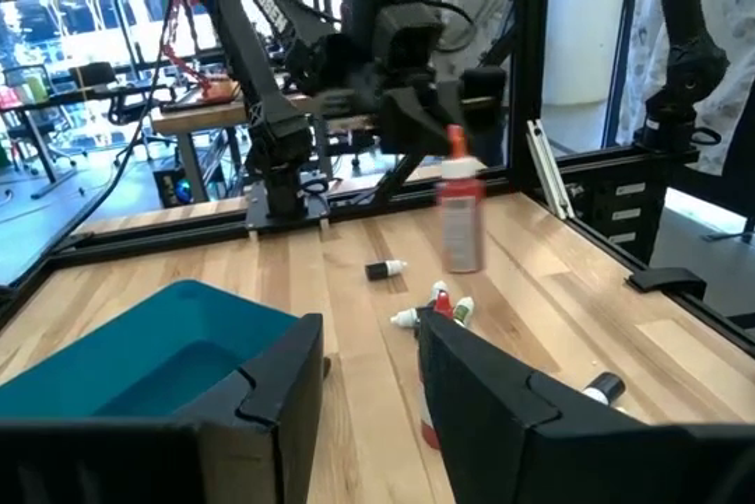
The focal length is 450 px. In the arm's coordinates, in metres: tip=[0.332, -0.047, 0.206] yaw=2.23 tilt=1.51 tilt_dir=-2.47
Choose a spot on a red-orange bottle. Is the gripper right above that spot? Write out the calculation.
Red-orange bottle: at (459, 193)
Spot straight below the gripper: below the picture
Offset right in the picture ≈ 0.083 m
Offset up in the picture ≈ 0.258 m
Picture right, in the arm's axes = (cos(yaw), sin(yaw)) = (cos(2.23), sin(2.23)) = (-0.612, 0.790)
Picture up, in the arm's axes = (-sin(yaw), cos(yaw)) = (-0.790, -0.612)
Move = offset right × picture right + offset up × picture up = 0.083 × (-0.612, 0.790) + 0.258 × (-0.790, -0.612) = (-0.255, -0.092) m
Target = tip + move = (0.332, -0.047) + (-0.255, -0.092) = (0.077, -0.139) m
Length of the move = √((-0.255)² + (-0.092)²) = 0.271 m
Lined up (within 0.02 m)? 0.271 ≥ 0.02, so no
